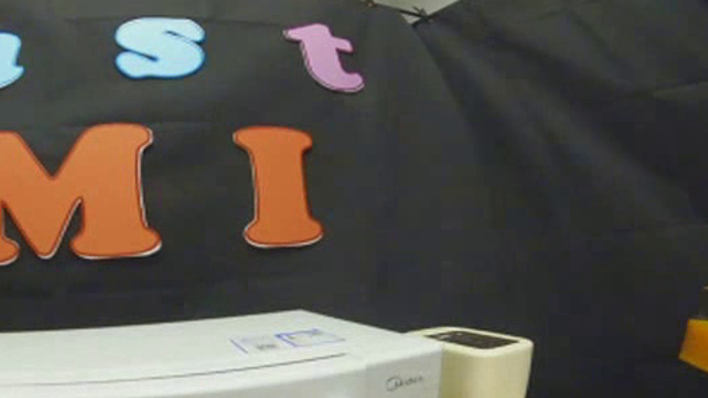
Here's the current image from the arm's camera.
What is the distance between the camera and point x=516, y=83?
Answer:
870 millimetres
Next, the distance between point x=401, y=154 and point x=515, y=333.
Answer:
405 millimetres
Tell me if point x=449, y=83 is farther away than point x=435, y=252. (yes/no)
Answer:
Yes
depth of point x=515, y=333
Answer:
702 millimetres
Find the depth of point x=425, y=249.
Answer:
725 millimetres
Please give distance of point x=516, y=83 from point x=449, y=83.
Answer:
170 millimetres
